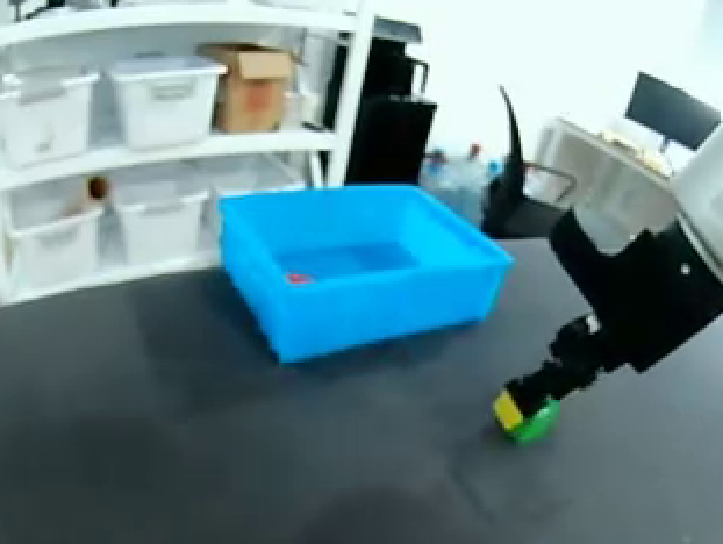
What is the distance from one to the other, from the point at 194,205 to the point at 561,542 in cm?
143.5

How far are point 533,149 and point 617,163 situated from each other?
58.7cm

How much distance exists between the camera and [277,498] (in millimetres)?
265

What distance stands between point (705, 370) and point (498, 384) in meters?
0.345

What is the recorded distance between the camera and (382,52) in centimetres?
176.8

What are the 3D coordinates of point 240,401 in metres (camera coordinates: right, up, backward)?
(-0.085, -0.088, -0.328)

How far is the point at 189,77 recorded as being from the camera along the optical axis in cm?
121.3

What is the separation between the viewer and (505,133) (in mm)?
2495

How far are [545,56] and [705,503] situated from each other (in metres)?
2.559

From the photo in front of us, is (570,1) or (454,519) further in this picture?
(570,1)

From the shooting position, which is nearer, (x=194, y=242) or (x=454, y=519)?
(x=454, y=519)

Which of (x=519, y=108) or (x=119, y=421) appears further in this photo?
(x=519, y=108)

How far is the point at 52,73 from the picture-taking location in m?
1.105

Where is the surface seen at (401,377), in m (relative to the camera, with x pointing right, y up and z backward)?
(0.031, -0.083, -0.382)

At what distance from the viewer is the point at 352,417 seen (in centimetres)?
33.5

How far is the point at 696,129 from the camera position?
243.3 centimetres

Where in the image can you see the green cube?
(526, 424)

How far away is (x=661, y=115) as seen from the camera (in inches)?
101.83
